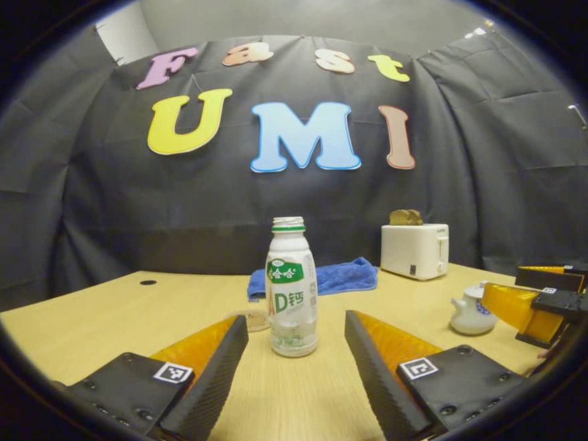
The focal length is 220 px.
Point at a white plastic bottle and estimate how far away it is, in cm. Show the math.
Location: (290, 266)
Edge pixels: (265, 287), (316, 287)
Span in pixels = 316 - 265 = 51 px
True span ≈ 6.0 cm
Depth = focal length · true span / span in pixels = 220 · 6.0 / 51 = 25.9 cm
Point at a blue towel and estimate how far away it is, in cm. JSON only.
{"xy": [352, 276], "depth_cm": 55.9}
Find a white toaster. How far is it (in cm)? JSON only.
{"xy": [415, 244], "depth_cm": 54.1}
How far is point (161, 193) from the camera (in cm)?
65.9
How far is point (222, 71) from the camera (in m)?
0.680
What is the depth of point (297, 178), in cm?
70.7
